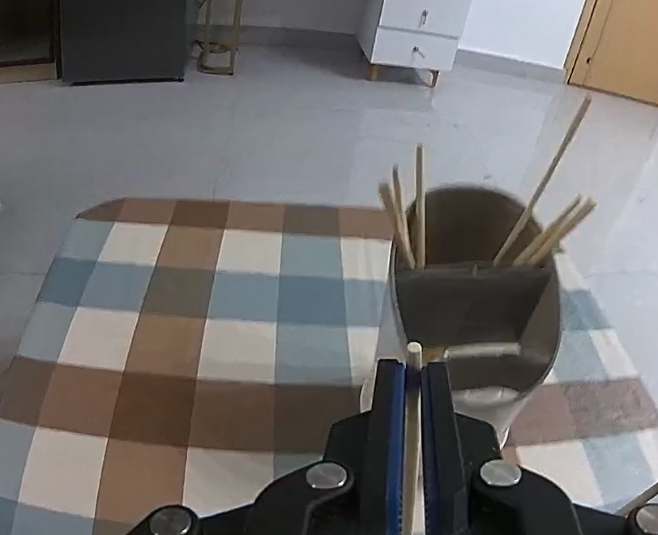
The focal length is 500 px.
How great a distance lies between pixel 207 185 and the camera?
119.5 centimetres

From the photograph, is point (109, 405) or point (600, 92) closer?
point (109, 405)

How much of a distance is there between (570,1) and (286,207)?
2330mm

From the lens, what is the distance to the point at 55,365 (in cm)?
36.5

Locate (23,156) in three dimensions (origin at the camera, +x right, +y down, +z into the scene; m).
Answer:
(-0.876, -0.298, 1.201)

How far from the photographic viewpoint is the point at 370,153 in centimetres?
141.2

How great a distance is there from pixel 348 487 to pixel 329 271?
0.41 m

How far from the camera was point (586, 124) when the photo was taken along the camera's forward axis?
1938mm

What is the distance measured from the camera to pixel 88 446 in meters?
0.32

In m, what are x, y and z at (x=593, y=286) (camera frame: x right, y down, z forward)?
(0.628, 0.049, 1.076)

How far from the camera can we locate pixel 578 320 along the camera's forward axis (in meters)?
0.47

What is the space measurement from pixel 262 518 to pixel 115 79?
1.84m

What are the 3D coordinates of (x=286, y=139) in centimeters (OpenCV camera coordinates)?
(-12.9, -36.5, 141.3)

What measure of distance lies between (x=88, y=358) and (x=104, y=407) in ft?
0.17

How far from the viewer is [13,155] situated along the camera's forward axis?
120.1 centimetres

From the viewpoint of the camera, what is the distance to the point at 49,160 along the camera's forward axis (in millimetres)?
1203

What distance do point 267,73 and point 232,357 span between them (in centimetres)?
162.4

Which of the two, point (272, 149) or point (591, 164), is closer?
point (272, 149)

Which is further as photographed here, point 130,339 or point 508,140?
point 508,140

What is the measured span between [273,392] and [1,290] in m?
0.78

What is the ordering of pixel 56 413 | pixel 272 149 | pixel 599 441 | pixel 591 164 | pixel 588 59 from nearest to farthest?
pixel 56 413 → pixel 599 441 → pixel 272 149 → pixel 591 164 → pixel 588 59

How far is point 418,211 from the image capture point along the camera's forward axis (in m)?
0.29

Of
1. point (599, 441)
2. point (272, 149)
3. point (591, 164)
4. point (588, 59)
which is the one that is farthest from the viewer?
point (588, 59)
